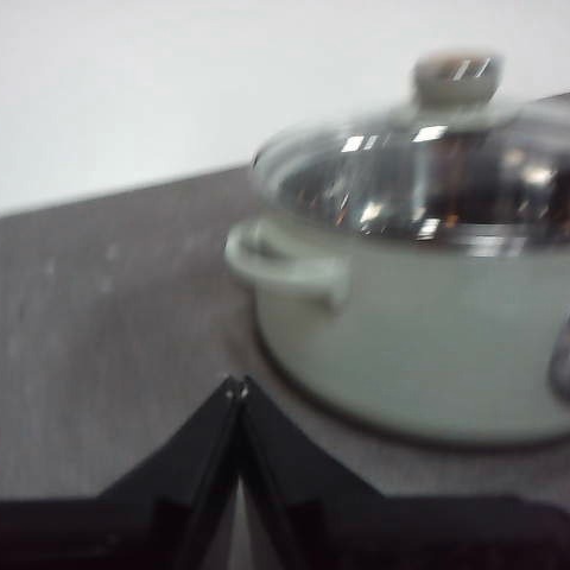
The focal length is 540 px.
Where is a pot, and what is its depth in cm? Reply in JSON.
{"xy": [425, 266], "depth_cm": 23.6}
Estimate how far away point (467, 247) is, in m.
0.23
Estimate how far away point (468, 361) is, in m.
0.25
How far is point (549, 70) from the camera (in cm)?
89.4
